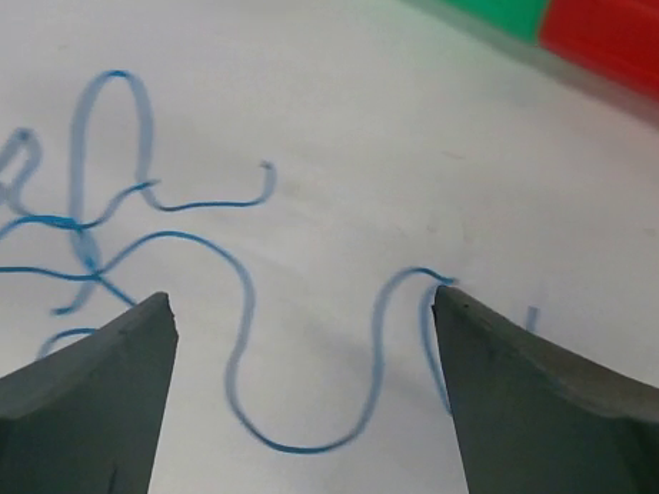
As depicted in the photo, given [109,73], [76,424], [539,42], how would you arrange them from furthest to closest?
[109,73] > [539,42] > [76,424]

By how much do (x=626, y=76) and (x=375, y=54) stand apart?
4.83 inches

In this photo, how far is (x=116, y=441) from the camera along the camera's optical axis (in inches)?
4.03

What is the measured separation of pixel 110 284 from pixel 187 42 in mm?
157

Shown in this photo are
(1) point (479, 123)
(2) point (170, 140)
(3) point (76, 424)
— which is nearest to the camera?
(3) point (76, 424)

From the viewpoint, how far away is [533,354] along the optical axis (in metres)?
0.097

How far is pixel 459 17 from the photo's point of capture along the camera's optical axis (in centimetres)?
27.6

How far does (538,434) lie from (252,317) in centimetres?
20.3

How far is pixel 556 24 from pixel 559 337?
123 millimetres

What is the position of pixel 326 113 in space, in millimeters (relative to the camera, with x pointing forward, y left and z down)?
(291, 2, -70)

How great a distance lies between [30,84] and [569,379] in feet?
1.385

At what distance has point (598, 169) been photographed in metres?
0.233

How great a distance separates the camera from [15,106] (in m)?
0.395

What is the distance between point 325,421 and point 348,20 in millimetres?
208

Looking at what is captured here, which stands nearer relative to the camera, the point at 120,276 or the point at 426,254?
the point at 426,254

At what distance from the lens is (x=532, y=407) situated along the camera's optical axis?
0.290ft

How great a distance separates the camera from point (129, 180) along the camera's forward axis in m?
0.332

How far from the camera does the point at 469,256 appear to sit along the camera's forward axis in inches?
9.62

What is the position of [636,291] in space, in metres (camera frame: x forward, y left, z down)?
(0.217, -0.118, 0.017)

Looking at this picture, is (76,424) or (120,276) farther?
(120,276)

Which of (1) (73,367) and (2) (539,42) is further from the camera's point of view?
(2) (539,42)

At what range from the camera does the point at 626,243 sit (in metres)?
0.223

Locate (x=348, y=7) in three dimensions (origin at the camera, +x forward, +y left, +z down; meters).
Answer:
(0.303, -0.010, -0.132)
